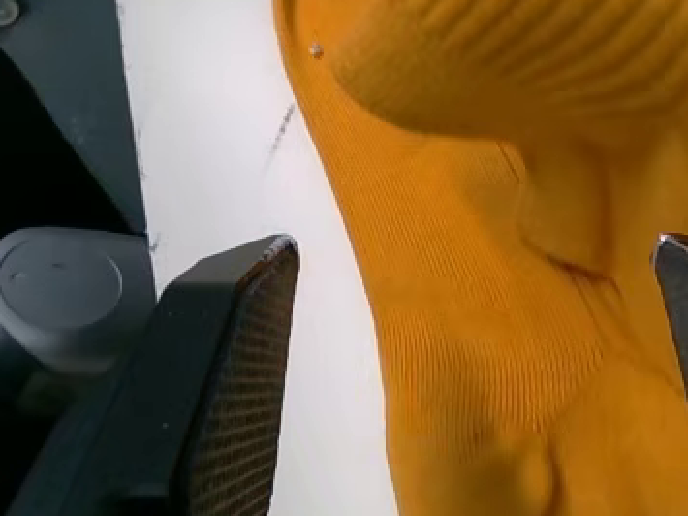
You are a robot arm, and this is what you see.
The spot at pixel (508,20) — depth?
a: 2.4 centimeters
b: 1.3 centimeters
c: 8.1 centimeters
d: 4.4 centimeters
c
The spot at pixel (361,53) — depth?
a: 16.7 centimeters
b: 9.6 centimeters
b
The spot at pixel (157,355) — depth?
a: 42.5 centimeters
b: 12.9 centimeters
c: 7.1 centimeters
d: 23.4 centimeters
c
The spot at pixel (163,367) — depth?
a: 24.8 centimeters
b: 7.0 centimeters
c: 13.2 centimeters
b
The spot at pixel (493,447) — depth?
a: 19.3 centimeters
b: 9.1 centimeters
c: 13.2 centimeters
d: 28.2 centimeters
c
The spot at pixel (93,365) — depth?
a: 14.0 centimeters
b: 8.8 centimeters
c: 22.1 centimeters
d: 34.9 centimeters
d
